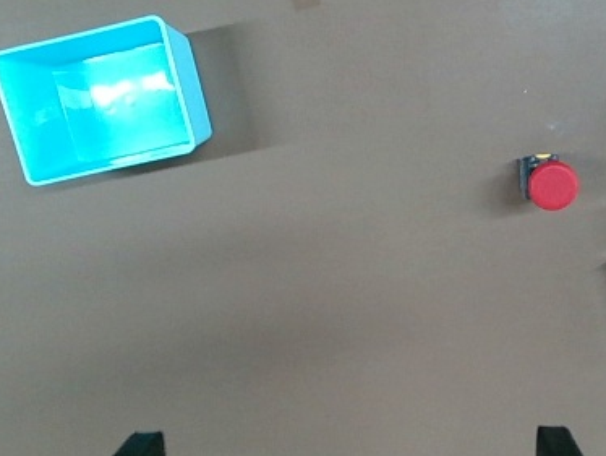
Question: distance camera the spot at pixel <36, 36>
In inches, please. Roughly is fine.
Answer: 23 inches

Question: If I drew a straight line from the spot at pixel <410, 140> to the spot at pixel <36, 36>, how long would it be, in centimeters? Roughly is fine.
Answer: 35 centimeters

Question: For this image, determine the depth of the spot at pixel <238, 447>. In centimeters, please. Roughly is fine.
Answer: 64 centimeters

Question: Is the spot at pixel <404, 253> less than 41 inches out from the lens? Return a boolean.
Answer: True

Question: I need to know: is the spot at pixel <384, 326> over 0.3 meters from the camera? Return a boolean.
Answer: True

